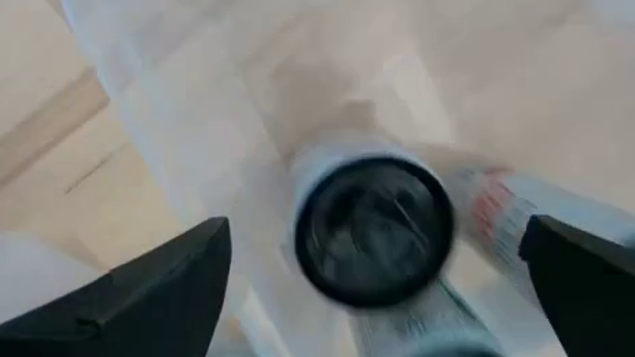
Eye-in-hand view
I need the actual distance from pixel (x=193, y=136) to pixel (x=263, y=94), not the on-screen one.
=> 53mm.
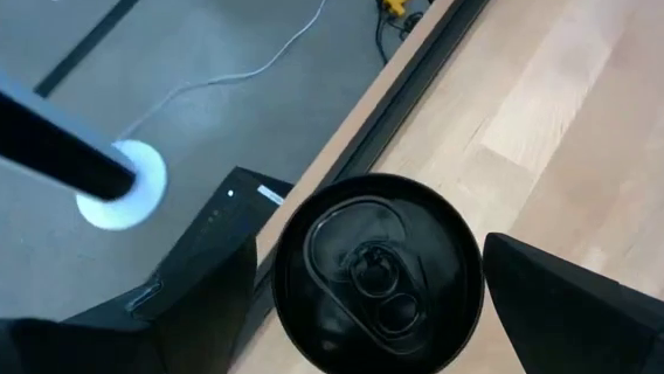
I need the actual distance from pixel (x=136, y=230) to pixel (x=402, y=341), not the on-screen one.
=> 1212mm.
